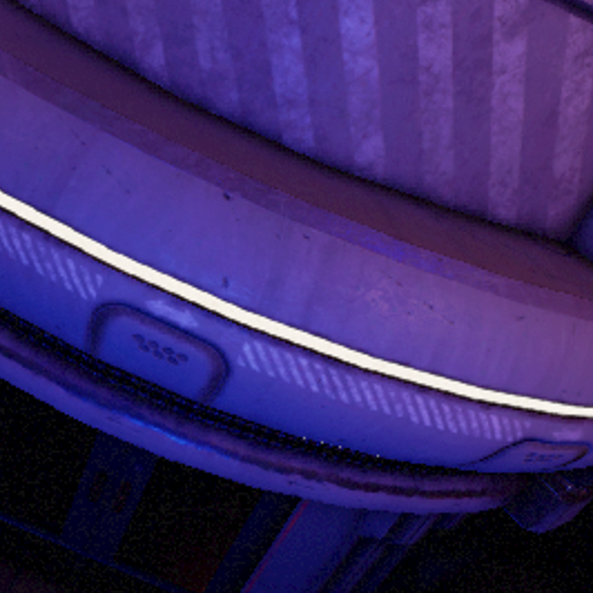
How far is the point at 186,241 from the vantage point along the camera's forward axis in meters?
3.00

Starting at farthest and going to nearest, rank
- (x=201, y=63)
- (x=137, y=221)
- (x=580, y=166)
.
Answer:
(x=580, y=166), (x=201, y=63), (x=137, y=221)

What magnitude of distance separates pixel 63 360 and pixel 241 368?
1.22 m

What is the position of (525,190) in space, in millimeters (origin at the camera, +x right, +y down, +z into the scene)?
(1174, -510, 4114)

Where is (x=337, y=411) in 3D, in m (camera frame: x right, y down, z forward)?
(0.18, 0.55, 3.31)

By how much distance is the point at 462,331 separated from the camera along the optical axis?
3.30 meters

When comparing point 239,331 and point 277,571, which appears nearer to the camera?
point 239,331

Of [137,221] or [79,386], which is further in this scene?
[79,386]

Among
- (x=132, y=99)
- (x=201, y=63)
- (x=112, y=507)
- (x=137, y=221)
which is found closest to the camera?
(x=137, y=221)

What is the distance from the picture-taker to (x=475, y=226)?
3.95m

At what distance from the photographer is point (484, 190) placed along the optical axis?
4.02 meters

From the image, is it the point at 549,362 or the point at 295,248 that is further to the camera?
the point at 549,362

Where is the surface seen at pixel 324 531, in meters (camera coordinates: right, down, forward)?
(0.21, 1.90, 5.53)

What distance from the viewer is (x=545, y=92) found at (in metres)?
3.80

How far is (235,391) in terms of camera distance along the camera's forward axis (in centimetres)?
327

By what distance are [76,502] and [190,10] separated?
4.06 m

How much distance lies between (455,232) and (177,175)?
144cm

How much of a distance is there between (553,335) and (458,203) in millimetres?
906

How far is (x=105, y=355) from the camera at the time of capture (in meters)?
3.36

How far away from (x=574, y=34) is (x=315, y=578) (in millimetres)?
4233

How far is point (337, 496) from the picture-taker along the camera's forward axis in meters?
4.10

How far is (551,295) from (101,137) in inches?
85.3

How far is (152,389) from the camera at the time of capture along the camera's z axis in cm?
380
